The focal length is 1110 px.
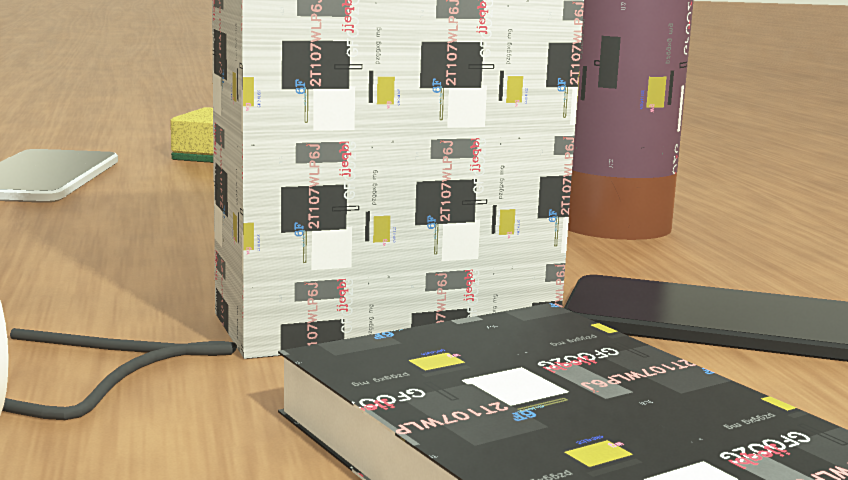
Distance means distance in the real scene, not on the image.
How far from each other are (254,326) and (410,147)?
10.2cm

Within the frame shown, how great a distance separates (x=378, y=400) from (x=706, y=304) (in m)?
0.236

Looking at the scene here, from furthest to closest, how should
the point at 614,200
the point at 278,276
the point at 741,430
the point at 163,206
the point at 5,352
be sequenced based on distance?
1. the point at 163,206
2. the point at 614,200
3. the point at 278,276
4. the point at 741,430
5. the point at 5,352

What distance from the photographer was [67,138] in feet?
3.264

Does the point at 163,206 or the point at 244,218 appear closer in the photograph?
the point at 244,218

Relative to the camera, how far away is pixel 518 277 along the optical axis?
51.5 centimetres

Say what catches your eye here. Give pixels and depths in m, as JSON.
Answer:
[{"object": "phone", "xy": [50, 173], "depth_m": 0.802}]

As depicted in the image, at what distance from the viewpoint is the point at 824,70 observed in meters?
1.951

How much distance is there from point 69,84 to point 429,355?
1072 millimetres

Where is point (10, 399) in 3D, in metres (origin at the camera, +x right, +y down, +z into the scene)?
(-0.154, 0.059, 0.415)

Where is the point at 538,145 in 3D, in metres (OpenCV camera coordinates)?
(0.052, -0.043, 0.502)

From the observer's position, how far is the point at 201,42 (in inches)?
80.18

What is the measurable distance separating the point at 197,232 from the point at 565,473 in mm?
408

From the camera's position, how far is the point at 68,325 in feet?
1.677

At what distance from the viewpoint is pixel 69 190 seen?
77.1cm

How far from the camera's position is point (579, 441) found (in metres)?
0.349

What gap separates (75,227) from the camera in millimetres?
687

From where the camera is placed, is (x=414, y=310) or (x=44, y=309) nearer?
(x=414, y=310)
